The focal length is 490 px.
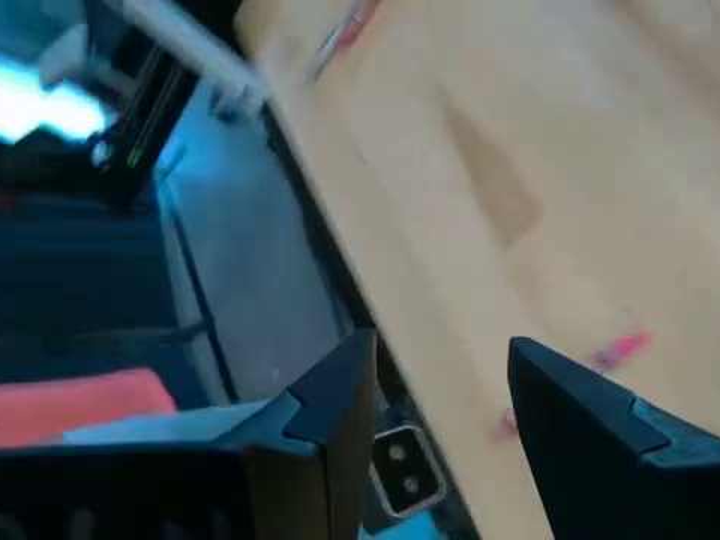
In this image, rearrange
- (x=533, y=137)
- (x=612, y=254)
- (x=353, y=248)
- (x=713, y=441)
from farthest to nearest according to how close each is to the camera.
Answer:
(x=353, y=248) → (x=533, y=137) → (x=612, y=254) → (x=713, y=441)

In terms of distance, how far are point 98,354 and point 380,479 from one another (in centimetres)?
212.0

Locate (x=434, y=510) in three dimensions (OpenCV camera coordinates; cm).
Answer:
(4.4, 14.0, 27.8)

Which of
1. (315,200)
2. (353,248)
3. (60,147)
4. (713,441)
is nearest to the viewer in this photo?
(713,441)

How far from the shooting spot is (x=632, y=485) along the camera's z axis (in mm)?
57

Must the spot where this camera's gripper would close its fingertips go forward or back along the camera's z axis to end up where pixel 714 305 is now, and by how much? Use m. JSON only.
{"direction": "forward", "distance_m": 0.081}

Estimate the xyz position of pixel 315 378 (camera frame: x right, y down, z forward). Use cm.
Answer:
(-0.7, 1.8, 8.2)

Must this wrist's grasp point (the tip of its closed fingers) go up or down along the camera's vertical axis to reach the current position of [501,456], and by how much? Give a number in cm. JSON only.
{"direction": "down", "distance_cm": 8.3}

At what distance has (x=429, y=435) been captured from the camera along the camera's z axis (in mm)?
293

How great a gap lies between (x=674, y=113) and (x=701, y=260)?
66 mm

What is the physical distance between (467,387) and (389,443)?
5.4cm

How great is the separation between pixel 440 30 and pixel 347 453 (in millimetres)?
286

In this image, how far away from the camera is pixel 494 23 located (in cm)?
26.8

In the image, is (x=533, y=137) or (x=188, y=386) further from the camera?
(x=188, y=386)

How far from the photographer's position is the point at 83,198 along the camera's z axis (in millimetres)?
595

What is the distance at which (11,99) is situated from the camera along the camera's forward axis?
1.44m

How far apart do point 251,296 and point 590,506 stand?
5.837 feet

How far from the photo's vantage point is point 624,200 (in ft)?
0.71

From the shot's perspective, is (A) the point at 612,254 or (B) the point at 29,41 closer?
(A) the point at 612,254

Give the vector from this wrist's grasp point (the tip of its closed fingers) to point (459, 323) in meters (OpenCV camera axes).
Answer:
(0.037, 0.012, 0.171)

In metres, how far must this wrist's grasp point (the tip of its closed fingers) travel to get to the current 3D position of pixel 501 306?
0.16

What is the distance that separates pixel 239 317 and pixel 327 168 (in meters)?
1.57

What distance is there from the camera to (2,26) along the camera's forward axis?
140.8 centimetres

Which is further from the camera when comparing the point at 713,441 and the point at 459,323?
the point at 459,323

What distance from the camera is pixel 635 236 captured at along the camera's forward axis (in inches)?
8.35

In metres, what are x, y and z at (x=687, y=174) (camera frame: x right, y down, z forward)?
(0.142, -0.042, 0.197)

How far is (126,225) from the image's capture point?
7.635ft
